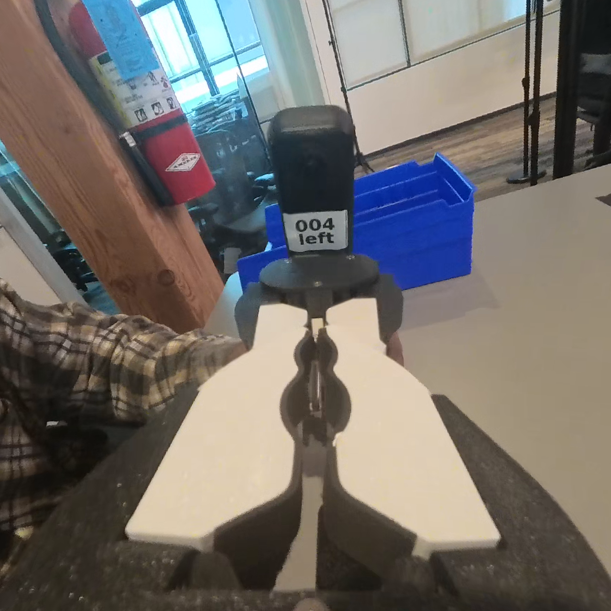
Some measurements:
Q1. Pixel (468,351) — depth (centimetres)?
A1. Roughly 35.8cm

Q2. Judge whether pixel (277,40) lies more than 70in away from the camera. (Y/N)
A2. Y

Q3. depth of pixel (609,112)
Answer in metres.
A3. Roughly 1.944m

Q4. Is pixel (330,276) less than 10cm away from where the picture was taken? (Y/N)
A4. N

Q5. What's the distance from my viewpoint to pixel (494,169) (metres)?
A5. Roughly 3.073m

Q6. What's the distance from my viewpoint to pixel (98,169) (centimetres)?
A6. Roughly 70.6cm

